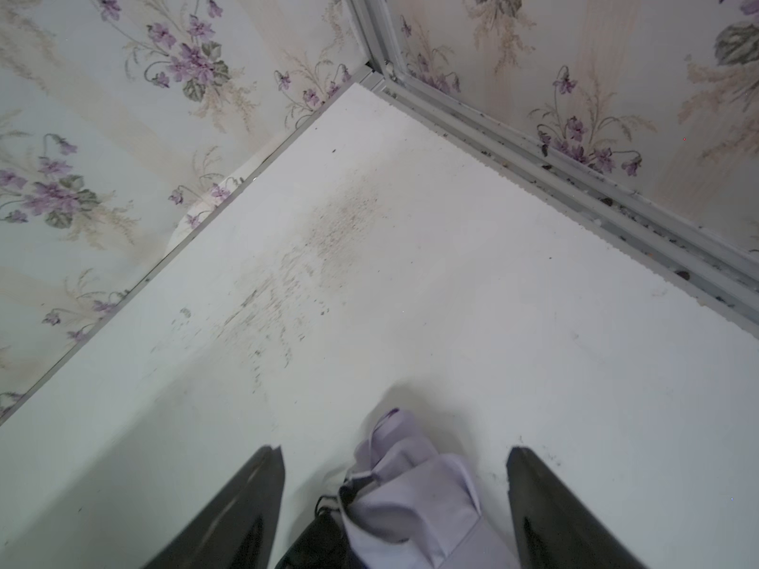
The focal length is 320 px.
What forward distance along the tool axis separates the fingertips from the lilac umbrella at 414,497? Measure in mm.

51

The gripper needs to line up with the lilac umbrella at 414,497; what side-to-side move does that take? Measure in mm. Count right as positive.

+15

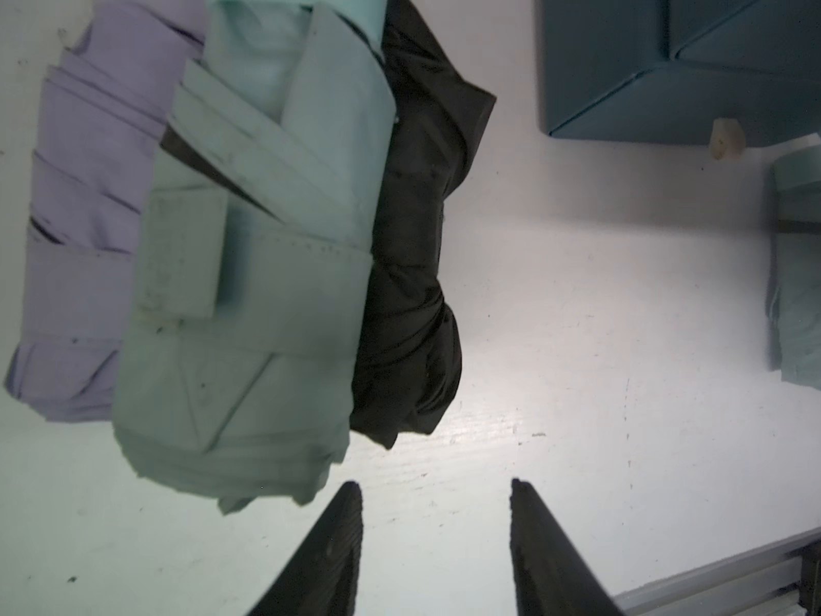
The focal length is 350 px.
What forward distance along the tool axis separates the fingertips from the mint umbrella at 255,267? Measure in mm.

25

The gripper needs to line up with the mint umbrella at 255,267; what side-to-side move does that take? Measure in mm. Positive means right.

-51

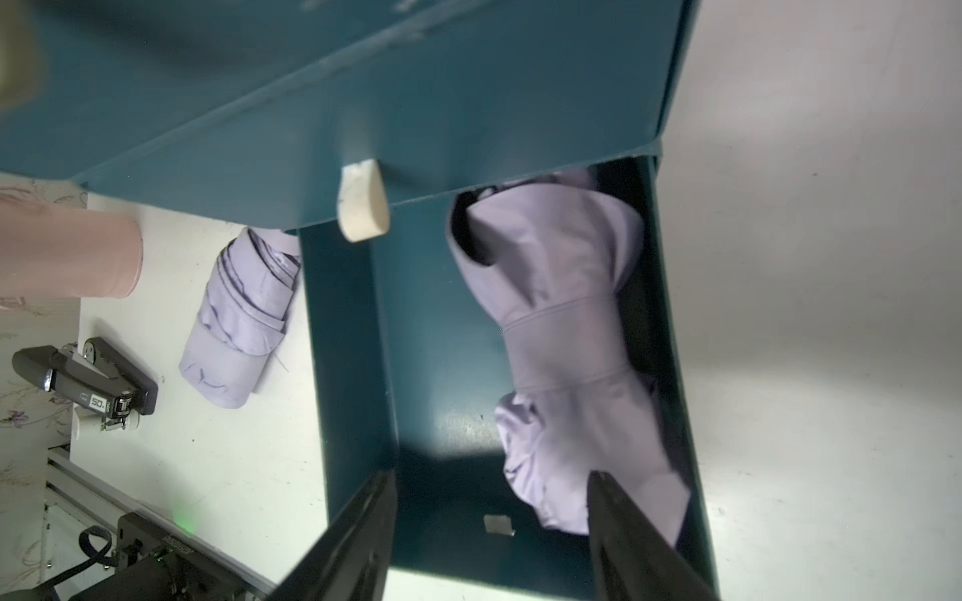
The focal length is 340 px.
What forward distance along the tool axis separates the fingertips from the folded lilac umbrella at 566,338? Measure in mm.

50

The gripper needs to line up with the folded lilac umbrella at 566,338; what side-to-side move does that take? Measure in mm. Positive means right.

+32

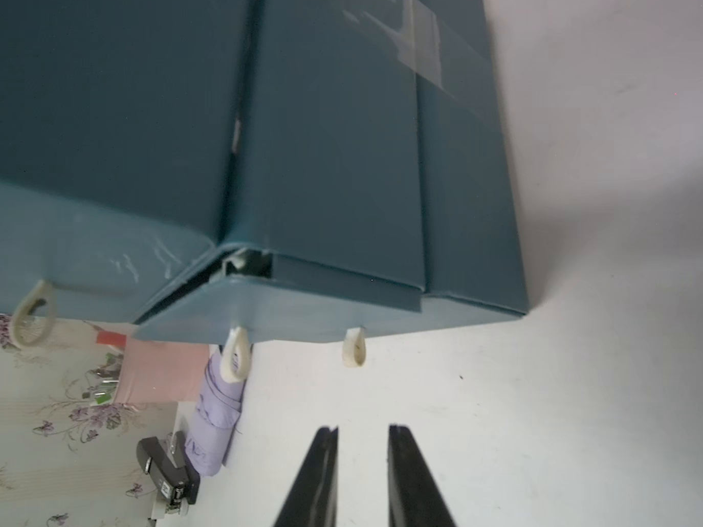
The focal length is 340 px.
What forward distance along the tool axis separates the fingertips from the folded lilac umbrella at 215,421? Measure in mm.

206

The gripper needs to line up with the folded lilac umbrella at 215,421; what side-to-side move does that take? Measure in mm. Positive means right.

-161

